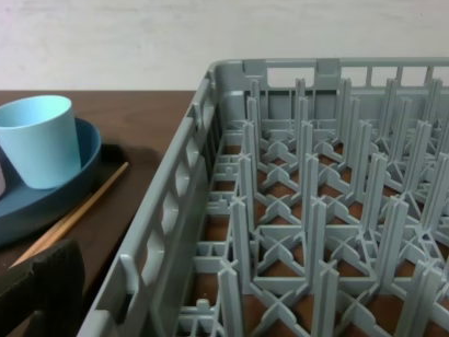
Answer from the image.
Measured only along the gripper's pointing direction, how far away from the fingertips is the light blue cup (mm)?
About 235 mm, forward only.
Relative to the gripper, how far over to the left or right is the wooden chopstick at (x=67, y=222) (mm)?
Looks like 193 mm to the left.
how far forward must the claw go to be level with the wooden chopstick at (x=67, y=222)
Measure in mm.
About 195 mm.
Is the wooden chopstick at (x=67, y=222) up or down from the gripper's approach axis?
The gripper should go down.
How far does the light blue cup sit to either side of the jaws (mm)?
About 221 mm to the left.
